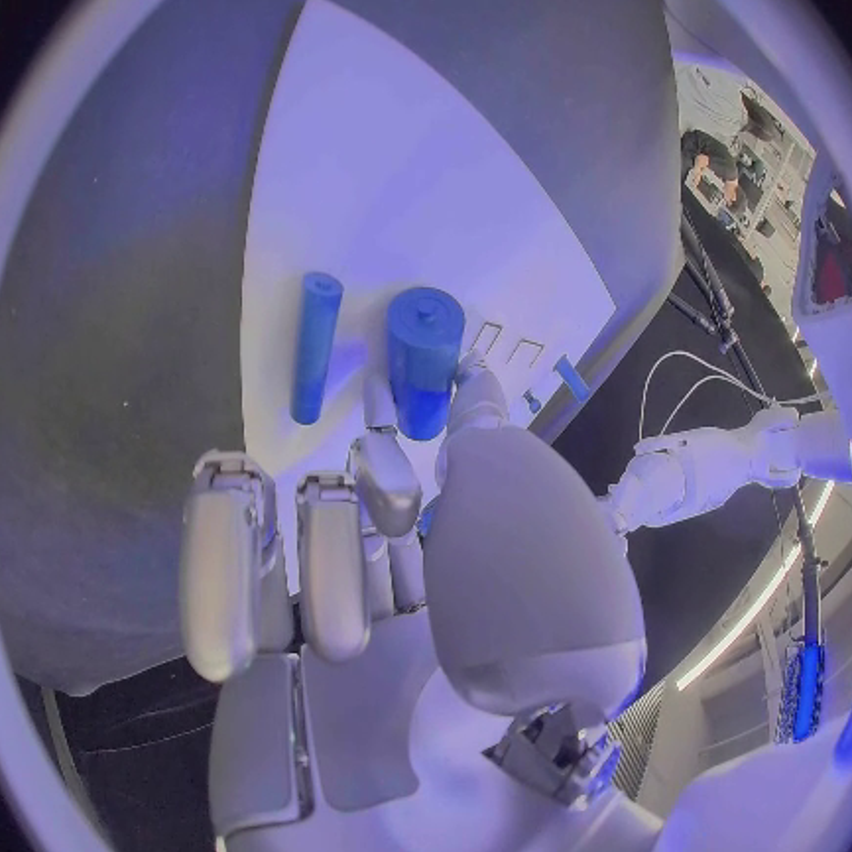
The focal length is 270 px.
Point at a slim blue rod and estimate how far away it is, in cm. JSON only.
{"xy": [315, 345], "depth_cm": 8.4}
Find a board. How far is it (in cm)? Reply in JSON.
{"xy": [429, 160], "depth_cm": 7.1}
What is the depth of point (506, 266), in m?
0.130
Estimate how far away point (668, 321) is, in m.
0.512
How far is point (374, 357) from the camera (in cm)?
12.4
